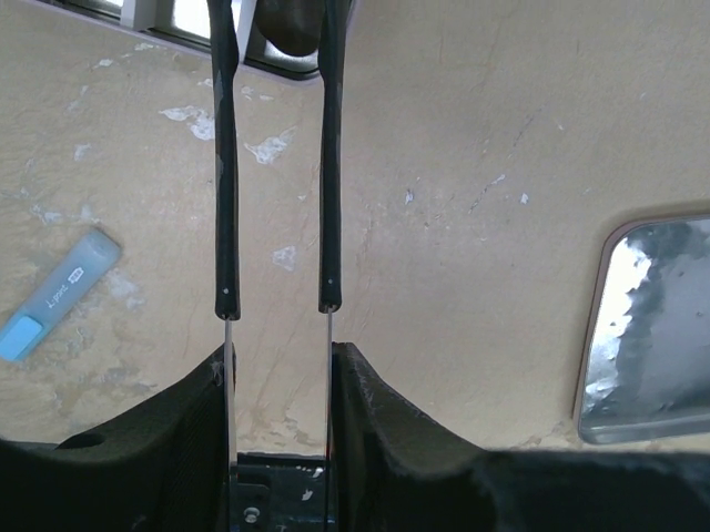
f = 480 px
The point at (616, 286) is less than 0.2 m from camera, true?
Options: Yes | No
No
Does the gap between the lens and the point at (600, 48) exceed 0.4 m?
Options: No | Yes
No
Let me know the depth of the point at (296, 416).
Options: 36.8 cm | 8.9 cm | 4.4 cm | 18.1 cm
36.8 cm
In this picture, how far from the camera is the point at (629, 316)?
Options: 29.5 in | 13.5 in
13.5 in
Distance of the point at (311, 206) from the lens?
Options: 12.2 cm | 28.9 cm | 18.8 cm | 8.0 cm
28.9 cm
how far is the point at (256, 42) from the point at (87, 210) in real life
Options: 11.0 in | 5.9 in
5.9 in
